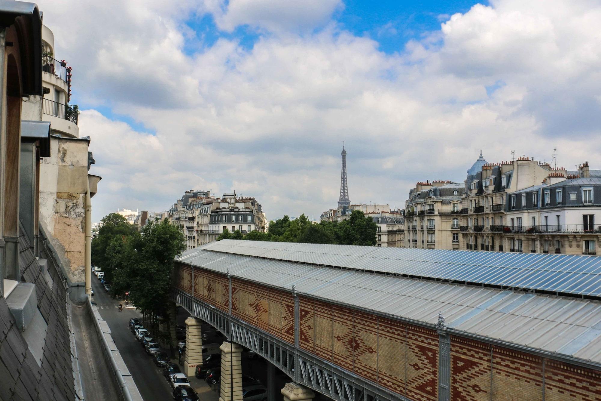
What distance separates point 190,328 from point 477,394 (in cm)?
2537

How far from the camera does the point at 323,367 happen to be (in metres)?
17.7

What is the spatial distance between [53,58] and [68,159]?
23.4 feet

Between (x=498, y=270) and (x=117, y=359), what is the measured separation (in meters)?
14.0

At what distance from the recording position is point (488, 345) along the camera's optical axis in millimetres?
11414

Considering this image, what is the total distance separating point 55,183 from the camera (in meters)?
10.1

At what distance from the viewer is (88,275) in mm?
10805

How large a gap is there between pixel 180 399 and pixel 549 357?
22.5 meters

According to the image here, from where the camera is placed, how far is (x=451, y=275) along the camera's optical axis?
1681 cm

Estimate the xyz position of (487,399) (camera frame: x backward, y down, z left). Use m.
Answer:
(-11.39, 4.87, -4.58)

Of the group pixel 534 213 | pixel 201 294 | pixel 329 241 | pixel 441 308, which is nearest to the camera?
pixel 441 308

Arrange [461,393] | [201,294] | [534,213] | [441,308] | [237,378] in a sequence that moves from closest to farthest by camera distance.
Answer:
[461,393] → [441,308] → [237,378] → [201,294] → [534,213]

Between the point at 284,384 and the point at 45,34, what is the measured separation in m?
24.9

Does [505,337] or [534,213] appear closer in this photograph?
[505,337]

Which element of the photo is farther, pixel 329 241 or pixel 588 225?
pixel 329 241

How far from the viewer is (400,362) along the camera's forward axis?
1399cm

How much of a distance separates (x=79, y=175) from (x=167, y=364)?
91.8ft

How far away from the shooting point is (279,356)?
956 inches

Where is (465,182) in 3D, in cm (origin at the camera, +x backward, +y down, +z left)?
(-5681, -223, -2012)

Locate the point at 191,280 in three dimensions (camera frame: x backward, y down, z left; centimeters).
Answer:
(-3416, 586, 796)

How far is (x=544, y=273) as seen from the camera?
14555 mm

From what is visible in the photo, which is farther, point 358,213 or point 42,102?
point 358,213

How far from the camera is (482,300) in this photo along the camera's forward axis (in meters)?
14.1
